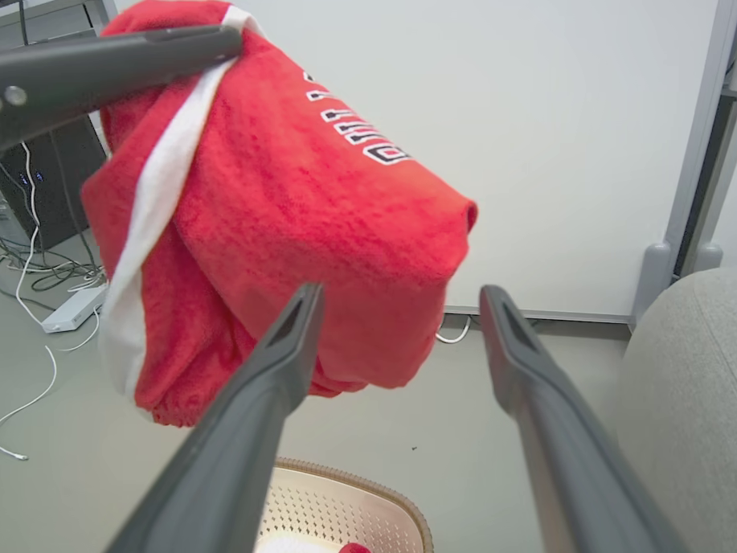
| viewer distance to the basket at pixel x=352, y=511 | 48.1 cm |
| nearer to lens (the point at x=216, y=99 / the point at x=713, y=201) | the point at x=216, y=99 |
| camera depth of the point at x=266, y=366 | 8.0 cm |
